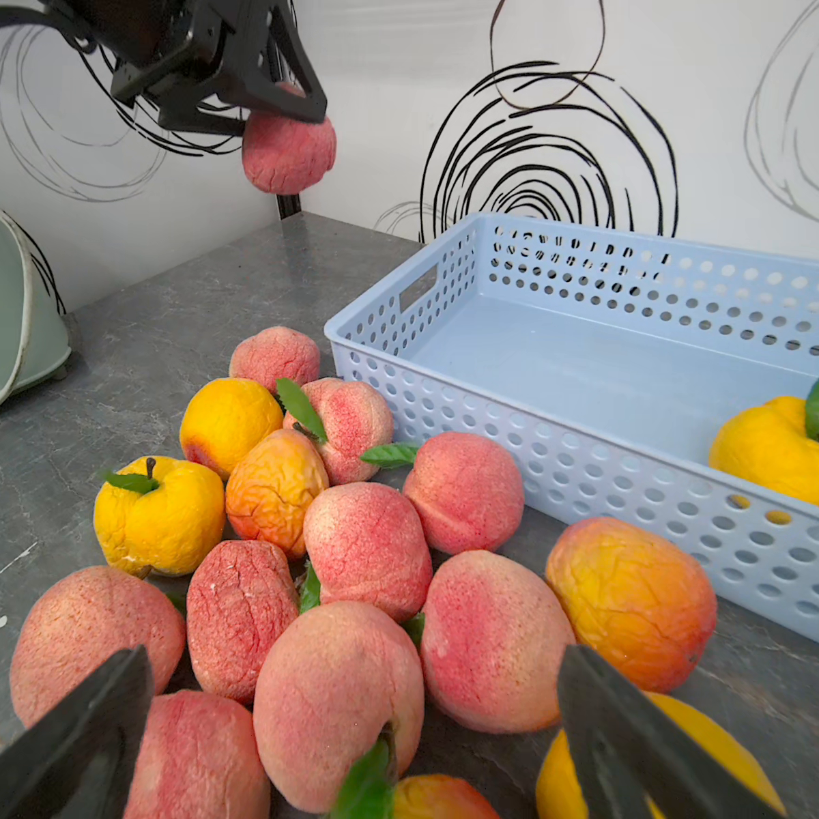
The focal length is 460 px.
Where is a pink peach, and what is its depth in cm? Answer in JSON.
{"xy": [342, 675], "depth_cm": 16.4}
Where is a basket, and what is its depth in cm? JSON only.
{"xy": [588, 345], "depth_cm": 41.4}
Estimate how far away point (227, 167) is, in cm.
73.1
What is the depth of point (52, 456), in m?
0.38
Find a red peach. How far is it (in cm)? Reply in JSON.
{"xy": [102, 612], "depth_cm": 20.2}
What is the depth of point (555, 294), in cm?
45.0
